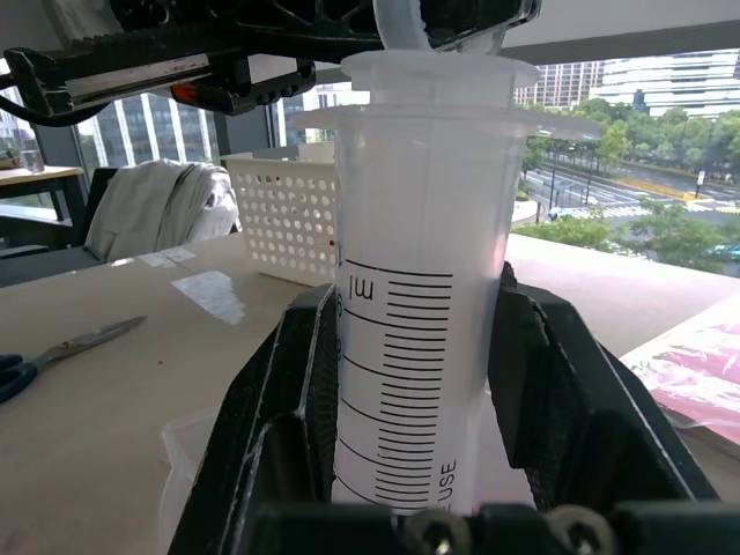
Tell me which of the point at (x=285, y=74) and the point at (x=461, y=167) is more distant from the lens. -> That would be the point at (x=285, y=74).
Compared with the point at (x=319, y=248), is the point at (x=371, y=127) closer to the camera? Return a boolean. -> true
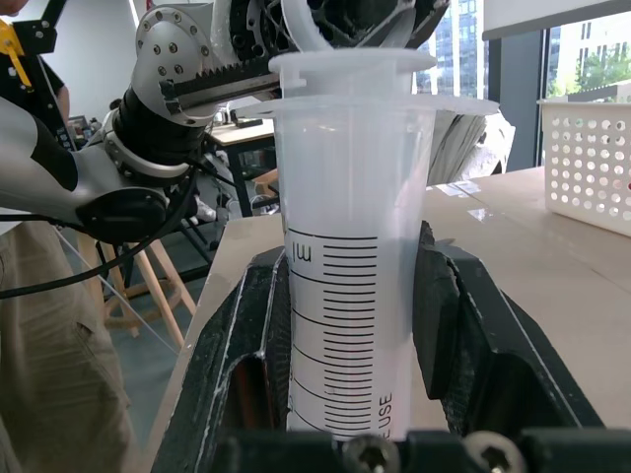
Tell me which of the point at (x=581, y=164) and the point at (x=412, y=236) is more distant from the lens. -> That would be the point at (x=581, y=164).
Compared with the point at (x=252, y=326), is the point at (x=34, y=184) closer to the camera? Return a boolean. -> false
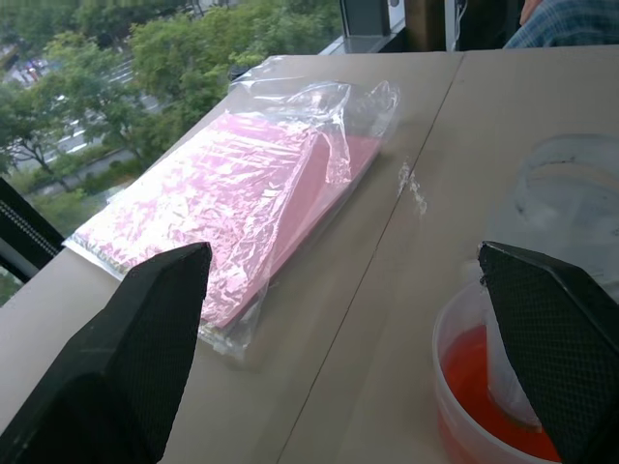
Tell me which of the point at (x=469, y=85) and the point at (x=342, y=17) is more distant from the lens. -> That would be the point at (x=342, y=17).
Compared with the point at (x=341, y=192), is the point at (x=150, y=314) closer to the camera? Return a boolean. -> true
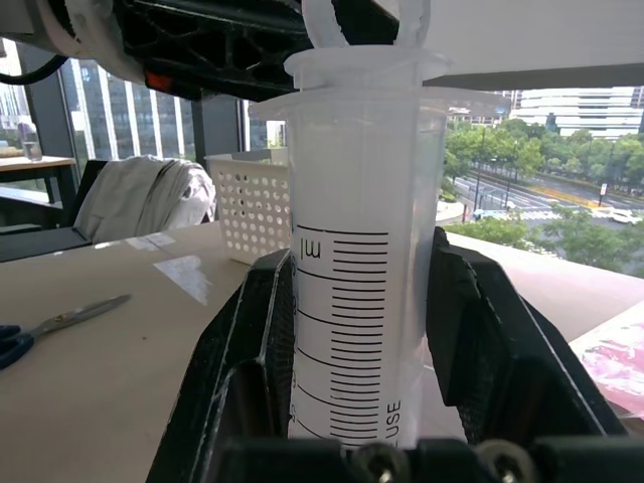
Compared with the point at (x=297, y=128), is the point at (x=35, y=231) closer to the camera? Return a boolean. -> false
